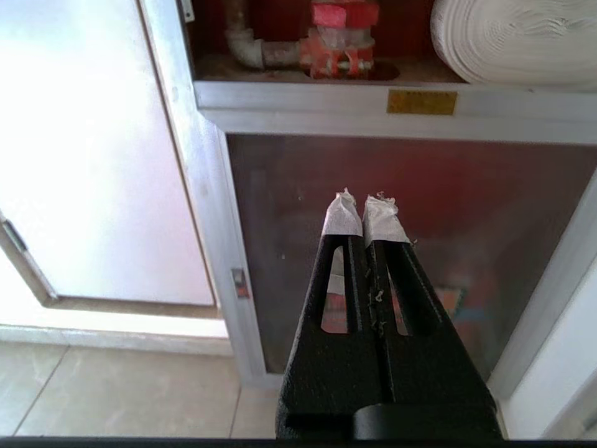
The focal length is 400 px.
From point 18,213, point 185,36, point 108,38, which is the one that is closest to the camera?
point 185,36

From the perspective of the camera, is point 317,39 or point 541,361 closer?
point 317,39

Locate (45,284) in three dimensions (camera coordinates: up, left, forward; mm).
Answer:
(-180, 747, 1240)

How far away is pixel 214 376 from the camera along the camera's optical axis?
126.0 cm

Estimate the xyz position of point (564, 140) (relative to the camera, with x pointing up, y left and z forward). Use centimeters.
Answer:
(11.7, -37.3, 53.5)

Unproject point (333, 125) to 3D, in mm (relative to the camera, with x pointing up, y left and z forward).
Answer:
(141, -51, 577)

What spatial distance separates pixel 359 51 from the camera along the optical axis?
1.805 ft

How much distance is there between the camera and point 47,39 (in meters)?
0.779

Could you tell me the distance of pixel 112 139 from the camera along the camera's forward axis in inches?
35.26

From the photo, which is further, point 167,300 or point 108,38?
point 167,300

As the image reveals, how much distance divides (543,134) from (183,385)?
116.2cm

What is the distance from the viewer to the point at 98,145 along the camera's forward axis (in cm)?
90.9

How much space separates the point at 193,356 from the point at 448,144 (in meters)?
1.077

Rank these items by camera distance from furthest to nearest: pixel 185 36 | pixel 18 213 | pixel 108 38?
1. pixel 18 213
2. pixel 108 38
3. pixel 185 36

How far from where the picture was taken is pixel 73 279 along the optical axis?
1212mm

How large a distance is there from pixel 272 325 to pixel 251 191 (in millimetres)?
356

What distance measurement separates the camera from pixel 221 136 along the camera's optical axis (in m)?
0.610

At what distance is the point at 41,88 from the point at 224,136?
1.587ft

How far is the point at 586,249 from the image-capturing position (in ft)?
2.120

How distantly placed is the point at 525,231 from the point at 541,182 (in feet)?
0.330

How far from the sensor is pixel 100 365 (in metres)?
1.303

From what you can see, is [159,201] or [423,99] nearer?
[423,99]

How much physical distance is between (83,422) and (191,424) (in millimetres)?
305
